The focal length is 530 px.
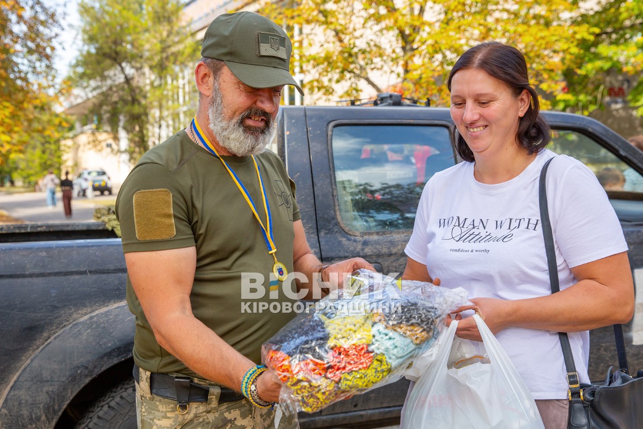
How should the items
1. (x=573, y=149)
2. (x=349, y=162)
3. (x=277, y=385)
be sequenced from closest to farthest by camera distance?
(x=277, y=385) → (x=349, y=162) → (x=573, y=149)

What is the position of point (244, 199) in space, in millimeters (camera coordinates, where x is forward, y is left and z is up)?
(1693, 244, 47)

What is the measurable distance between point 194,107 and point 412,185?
64.3 feet

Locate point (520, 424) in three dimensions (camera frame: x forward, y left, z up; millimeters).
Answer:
(1487, -553, -585)

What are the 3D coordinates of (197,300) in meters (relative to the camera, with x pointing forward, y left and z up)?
(1.62, 0.37, -0.26)

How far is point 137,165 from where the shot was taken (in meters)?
1.55

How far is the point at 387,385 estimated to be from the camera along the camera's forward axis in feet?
8.38

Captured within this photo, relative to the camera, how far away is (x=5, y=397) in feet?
7.10

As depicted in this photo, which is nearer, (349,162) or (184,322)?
(184,322)

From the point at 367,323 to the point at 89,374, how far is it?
1417 millimetres

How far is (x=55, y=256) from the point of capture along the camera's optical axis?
2232 mm

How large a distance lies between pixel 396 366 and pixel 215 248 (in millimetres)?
625

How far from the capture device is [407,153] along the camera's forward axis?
9.59 ft

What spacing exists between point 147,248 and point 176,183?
0.21 meters

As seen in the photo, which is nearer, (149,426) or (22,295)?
(149,426)

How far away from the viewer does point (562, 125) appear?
303 centimetres

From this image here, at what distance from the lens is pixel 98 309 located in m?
2.30

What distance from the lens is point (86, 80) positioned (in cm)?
2141

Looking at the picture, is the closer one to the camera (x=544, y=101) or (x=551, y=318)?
(x=551, y=318)

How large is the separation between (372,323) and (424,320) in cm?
16

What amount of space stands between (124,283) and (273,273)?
0.95 m

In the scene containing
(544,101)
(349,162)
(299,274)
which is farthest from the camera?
(544,101)

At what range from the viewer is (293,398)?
1.36 meters
